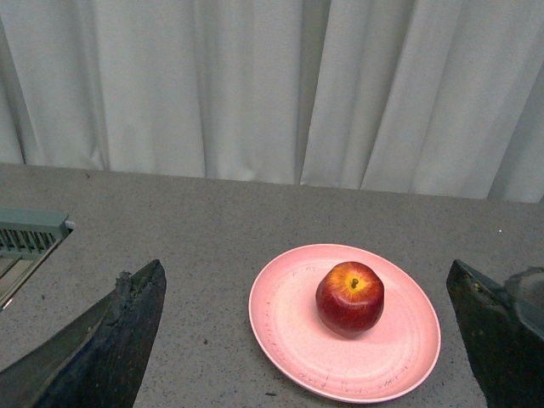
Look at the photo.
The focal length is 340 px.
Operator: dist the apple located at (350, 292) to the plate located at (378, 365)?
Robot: 0.090 m
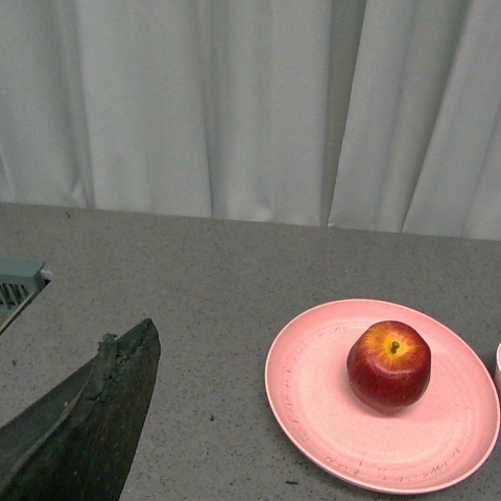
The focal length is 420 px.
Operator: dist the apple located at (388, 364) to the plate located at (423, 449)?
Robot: 0.087 m
